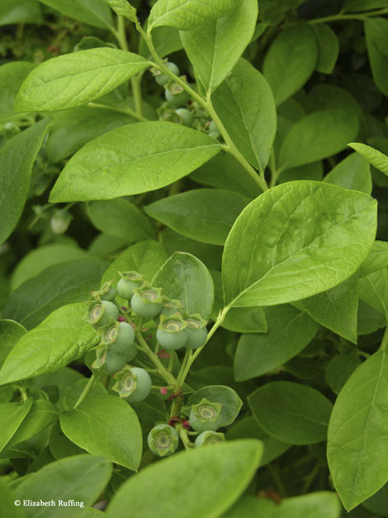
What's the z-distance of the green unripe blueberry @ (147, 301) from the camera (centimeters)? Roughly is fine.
25 centimeters

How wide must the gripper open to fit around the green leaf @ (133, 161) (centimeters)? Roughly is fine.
2 centimeters

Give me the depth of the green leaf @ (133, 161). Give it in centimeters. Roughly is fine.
29 centimeters

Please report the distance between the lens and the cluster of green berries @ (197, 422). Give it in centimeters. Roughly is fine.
26 centimeters

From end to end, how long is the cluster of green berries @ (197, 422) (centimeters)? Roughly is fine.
2 centimeters

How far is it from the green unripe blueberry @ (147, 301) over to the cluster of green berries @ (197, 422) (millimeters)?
38 millimeters

